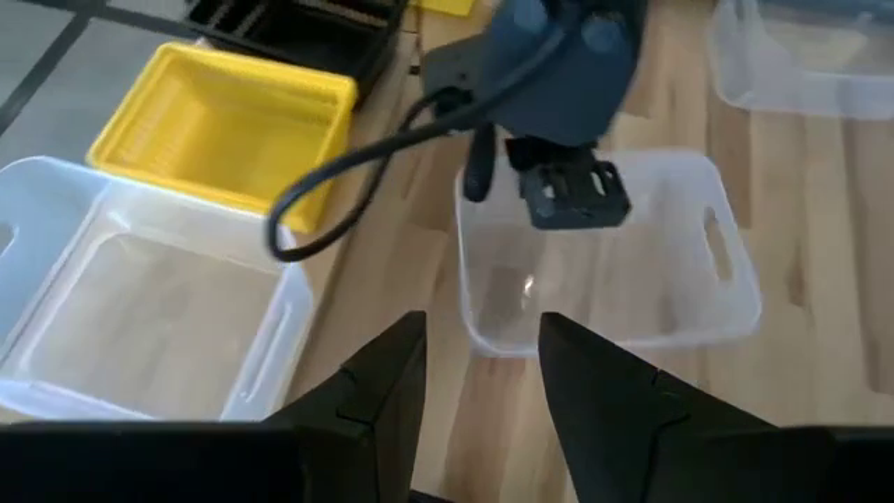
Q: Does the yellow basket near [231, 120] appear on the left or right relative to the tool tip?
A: Left, judging by the image.
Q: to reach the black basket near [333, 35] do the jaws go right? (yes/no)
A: No
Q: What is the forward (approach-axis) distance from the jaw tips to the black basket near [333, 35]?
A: About 38.7 centimeters, forward only.
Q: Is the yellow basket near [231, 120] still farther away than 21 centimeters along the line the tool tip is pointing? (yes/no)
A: Yes
